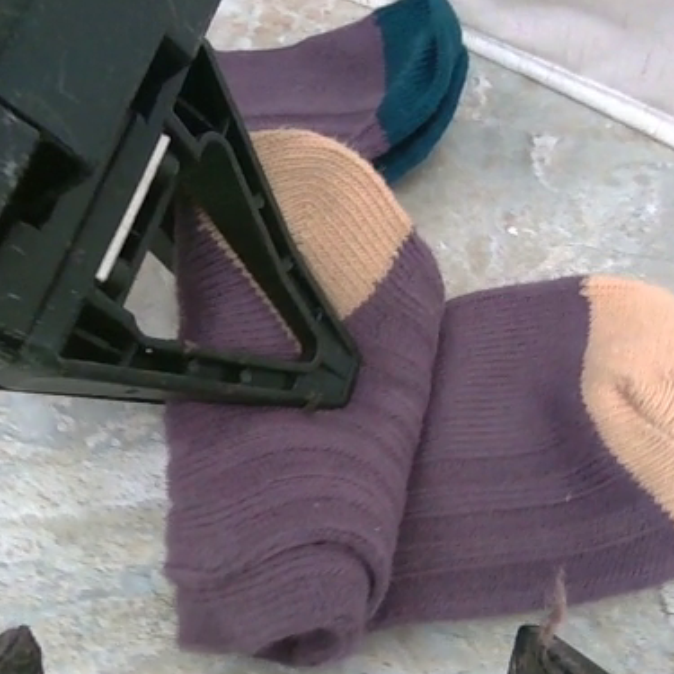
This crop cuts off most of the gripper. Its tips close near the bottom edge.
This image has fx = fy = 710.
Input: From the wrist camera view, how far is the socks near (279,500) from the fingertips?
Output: roughly 46 mm
